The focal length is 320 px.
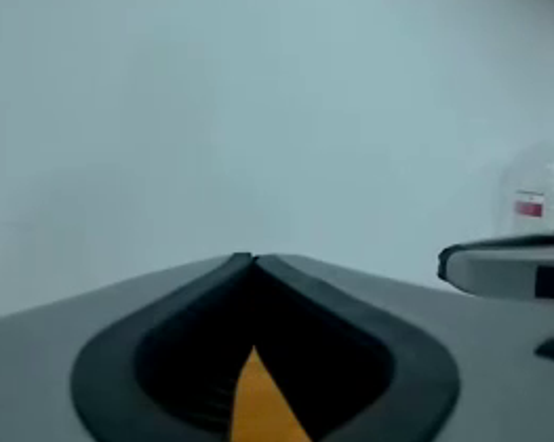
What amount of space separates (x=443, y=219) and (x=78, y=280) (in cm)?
131.8

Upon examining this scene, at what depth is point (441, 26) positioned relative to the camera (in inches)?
43.83

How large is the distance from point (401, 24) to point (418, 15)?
0.398 feet

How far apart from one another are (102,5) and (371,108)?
913 millimetres

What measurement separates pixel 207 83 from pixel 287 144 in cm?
30.0

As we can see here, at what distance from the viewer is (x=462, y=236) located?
139.5 centimetres

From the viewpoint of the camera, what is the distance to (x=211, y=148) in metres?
0.842

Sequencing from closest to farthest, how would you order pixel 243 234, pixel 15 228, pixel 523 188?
pixel 15 228
pixel 243 234
pixel 523 188

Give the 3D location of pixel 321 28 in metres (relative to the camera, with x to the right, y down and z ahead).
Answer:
(0.156, -0.606, 0.889)

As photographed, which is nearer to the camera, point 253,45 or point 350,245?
point 253,45

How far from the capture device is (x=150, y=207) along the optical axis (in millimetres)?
815

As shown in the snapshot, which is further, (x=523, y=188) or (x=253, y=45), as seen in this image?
(x=523, y=188)

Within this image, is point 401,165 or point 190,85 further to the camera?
point 401,165

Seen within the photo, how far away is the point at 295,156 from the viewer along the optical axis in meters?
0.955

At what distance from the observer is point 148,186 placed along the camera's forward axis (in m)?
0.799

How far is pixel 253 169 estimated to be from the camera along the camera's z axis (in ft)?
2.983

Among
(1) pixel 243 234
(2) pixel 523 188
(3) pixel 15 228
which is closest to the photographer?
(3) pixel 15 228

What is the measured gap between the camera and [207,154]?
33.16 inches

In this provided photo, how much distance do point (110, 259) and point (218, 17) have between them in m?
0.732

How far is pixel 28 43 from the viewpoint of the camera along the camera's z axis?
0.566 metres

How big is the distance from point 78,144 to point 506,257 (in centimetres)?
83.8

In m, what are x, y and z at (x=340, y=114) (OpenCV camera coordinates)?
(0.211, -0.335, 0.988)

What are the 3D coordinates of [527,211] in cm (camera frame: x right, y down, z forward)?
(114.5, 3.5, 132.3)
